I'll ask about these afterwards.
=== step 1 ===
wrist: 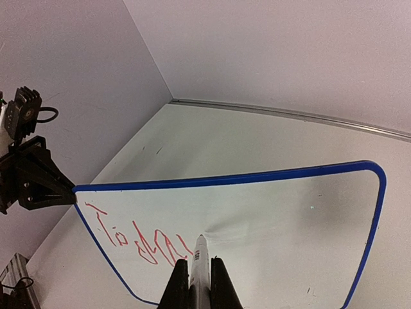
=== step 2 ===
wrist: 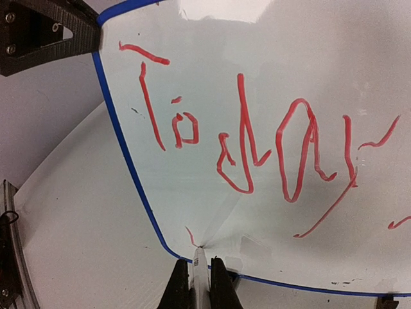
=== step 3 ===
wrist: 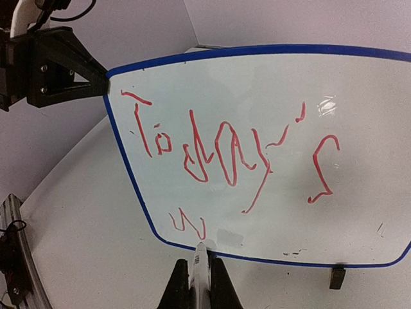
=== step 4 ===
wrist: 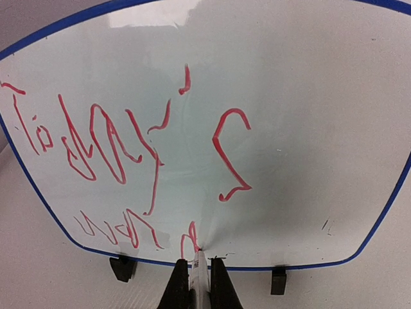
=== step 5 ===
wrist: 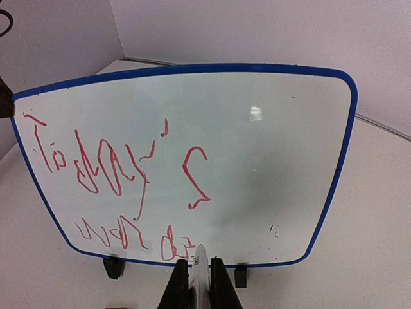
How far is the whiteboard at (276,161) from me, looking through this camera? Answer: approximately 161mm
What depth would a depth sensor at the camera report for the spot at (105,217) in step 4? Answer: approximately 168mm
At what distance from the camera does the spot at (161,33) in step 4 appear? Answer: approximately 85mm
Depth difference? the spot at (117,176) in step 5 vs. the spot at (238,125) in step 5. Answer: approximately 30mm
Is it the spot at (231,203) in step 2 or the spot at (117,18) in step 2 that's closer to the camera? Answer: the spot at (117,18) in step 2
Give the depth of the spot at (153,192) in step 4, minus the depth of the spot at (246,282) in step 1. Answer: -59mm
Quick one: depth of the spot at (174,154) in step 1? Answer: approximately 542mm
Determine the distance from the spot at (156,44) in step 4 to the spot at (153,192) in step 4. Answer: approximately 91mm
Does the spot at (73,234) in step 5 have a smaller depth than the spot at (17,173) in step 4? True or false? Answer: true
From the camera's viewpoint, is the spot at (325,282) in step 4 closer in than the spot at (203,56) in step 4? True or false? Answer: false
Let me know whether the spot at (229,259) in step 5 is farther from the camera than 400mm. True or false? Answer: false
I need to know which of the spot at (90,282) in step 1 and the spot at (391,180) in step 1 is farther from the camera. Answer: the spot at (90,282) in step 1
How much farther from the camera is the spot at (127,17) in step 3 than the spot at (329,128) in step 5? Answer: 352mm
